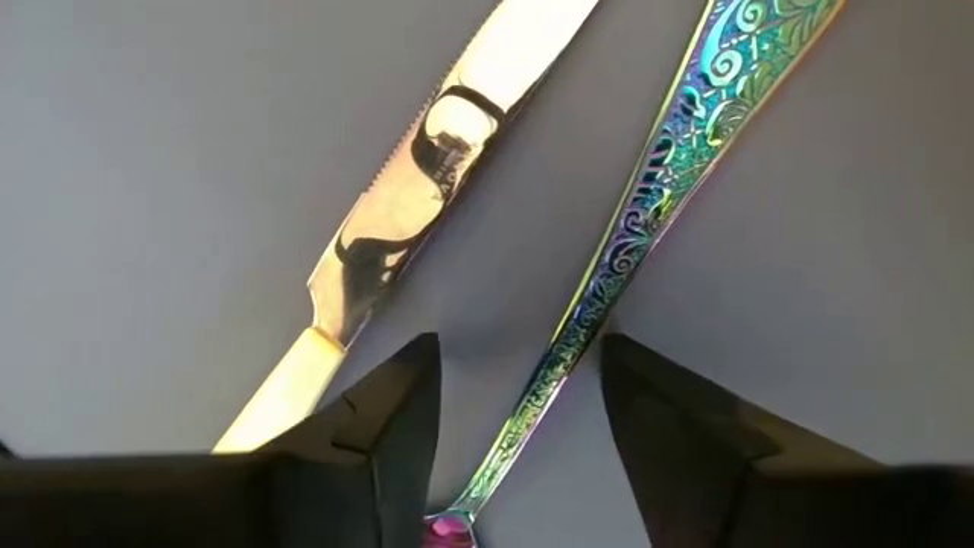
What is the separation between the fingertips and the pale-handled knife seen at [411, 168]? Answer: Roughly 48 millimetres.
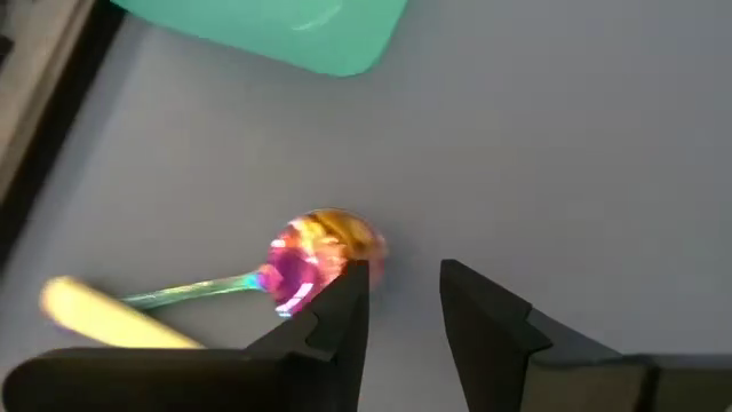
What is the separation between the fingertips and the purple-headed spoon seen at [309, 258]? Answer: Roughly 45 millimetres.
